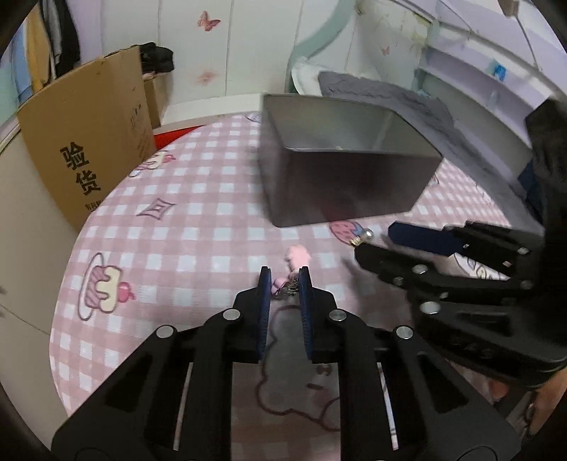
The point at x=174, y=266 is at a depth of 13 cm.
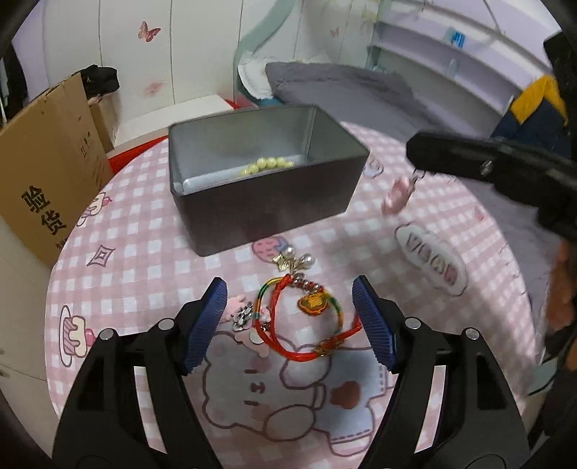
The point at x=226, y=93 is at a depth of 118 cm.
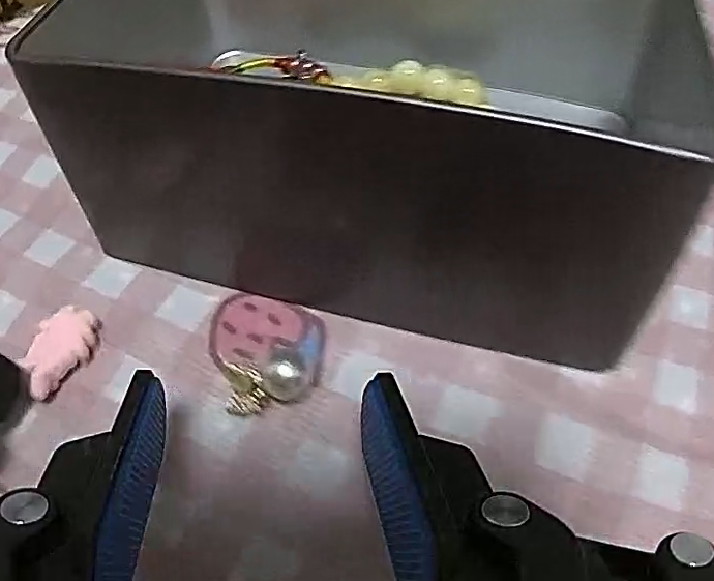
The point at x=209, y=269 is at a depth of 15 cm.
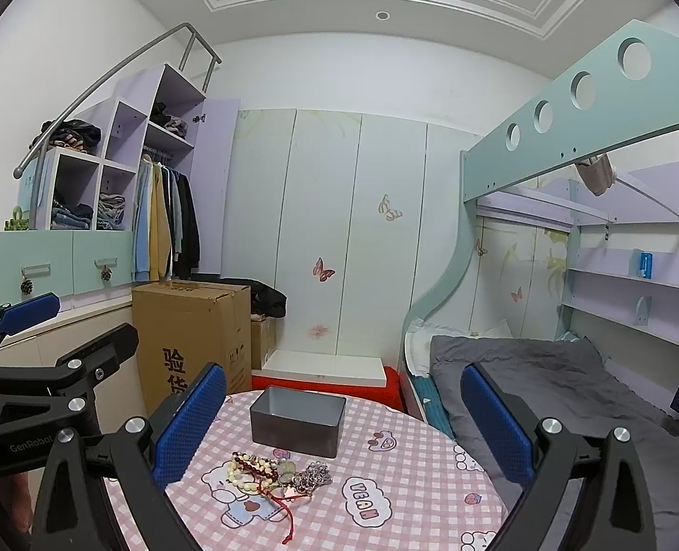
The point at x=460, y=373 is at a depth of 115 cm.
